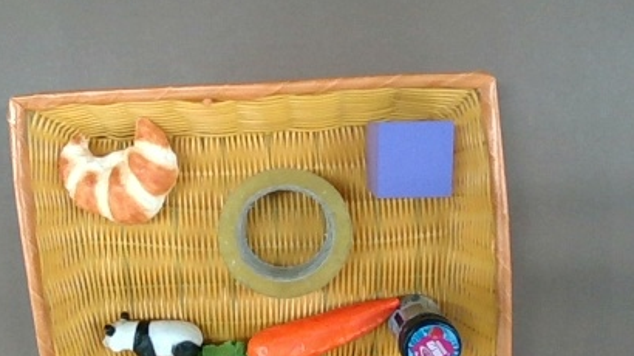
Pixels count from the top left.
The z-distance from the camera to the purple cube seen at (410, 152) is 48 cm.
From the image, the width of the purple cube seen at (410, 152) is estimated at 7 cm.
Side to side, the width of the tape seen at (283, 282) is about 11 cm.
